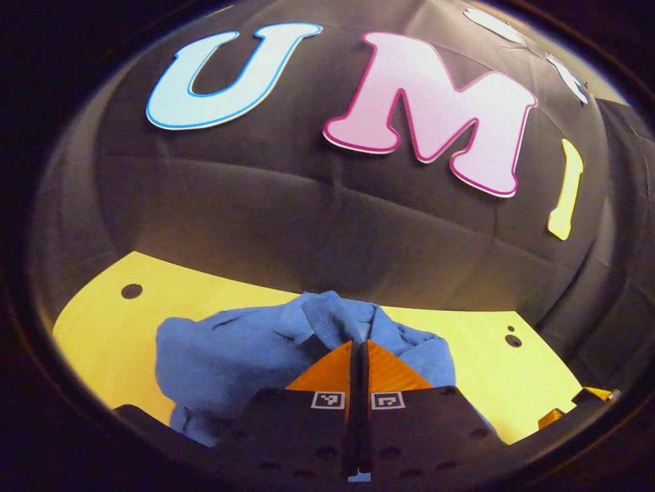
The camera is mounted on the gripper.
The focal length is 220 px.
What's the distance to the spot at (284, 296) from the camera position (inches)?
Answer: approx. 16.6 inches
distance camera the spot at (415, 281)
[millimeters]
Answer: approx. 400 millimeters
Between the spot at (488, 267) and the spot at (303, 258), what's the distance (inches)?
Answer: approx. 15.0 inches
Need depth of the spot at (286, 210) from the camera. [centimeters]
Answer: approx. 35.1 centimeters
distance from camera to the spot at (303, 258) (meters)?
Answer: approx. 0.393 meters
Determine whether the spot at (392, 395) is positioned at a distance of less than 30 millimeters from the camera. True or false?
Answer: false
